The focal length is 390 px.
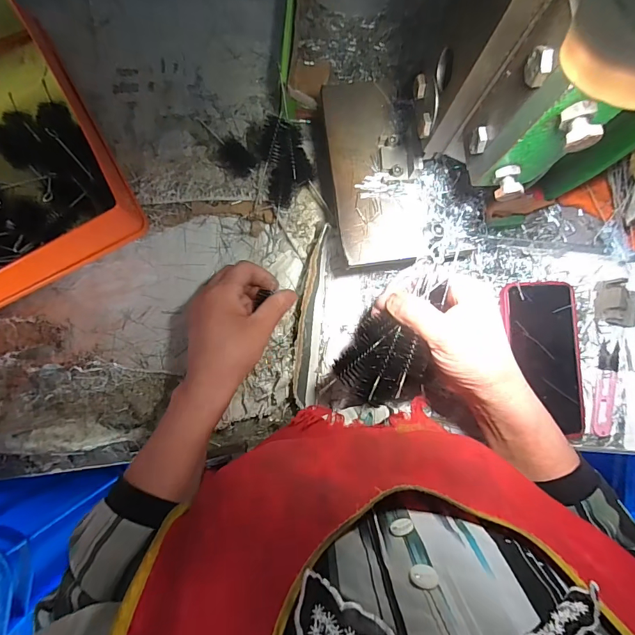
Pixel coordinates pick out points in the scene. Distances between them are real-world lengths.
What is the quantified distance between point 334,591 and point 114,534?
196 millimetres

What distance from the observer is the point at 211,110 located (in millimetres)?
413

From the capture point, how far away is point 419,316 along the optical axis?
0.935ft

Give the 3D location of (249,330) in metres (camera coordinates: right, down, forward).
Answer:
(-0.057, 0.011, 0.323)

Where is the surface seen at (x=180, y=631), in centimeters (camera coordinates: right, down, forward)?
(-5.6, 12.9, 15.6)

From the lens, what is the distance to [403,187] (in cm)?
34.5

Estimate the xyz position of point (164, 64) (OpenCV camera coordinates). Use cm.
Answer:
(-16.2, -26.8, 41.6)

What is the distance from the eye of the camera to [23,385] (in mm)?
372

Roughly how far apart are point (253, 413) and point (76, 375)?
0.174m

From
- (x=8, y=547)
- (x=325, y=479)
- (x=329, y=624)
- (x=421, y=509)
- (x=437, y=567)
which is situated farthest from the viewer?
(x=8, y=547)

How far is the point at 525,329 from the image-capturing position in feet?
1.291

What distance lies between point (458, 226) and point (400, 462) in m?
0.206

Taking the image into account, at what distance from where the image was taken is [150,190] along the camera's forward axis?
15.59 inches

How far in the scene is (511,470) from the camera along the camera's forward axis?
9.96 inches

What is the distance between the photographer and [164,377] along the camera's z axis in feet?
1.251

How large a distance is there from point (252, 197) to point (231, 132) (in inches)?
2.97

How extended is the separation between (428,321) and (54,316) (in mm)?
360

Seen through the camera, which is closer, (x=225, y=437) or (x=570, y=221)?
(x=225, y=437)

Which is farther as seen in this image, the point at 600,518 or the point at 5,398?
the point at 5,398

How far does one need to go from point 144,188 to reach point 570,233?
18.18 inches

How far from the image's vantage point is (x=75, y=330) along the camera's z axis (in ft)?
1.276

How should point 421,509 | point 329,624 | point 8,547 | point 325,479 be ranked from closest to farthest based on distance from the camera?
point 329,624
point 421,509
point 325,479
point 8,547

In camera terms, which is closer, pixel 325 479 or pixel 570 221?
pixel 325 479
